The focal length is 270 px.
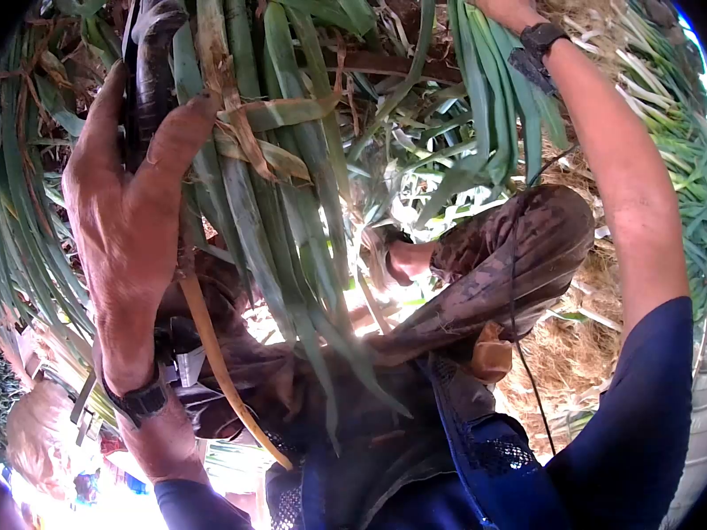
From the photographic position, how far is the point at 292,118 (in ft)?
0.781

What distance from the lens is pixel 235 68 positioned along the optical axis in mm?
204

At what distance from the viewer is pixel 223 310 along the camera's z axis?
329 millimetres

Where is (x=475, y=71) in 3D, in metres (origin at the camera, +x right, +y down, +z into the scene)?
(0.178, -0.283, 0.291)

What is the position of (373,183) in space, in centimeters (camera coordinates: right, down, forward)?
(4.5, -18.4, 59.2)

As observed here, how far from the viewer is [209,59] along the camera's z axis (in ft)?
0.624

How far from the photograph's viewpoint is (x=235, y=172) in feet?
0.798

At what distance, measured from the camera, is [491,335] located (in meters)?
0.313

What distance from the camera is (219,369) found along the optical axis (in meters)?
0.176

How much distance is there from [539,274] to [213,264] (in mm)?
494

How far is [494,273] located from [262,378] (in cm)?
33.2

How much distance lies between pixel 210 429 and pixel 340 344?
0.201 metres

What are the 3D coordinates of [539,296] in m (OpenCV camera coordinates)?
(0.274, 0.045, 0.331)

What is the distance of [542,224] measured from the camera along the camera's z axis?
31.5cm

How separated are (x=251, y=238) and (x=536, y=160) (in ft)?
1.292

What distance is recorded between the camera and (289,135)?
9.91 inches
